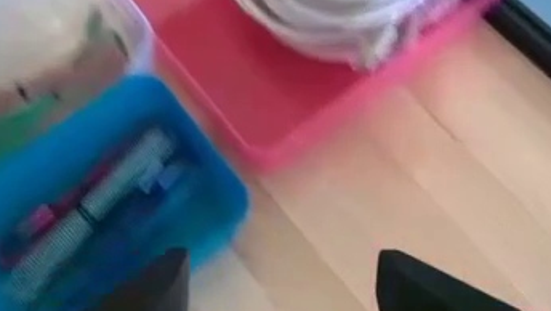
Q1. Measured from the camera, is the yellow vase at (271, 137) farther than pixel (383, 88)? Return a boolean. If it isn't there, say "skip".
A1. skip

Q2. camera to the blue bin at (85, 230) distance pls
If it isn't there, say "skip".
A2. about 0.361 m

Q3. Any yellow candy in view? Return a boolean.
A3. false

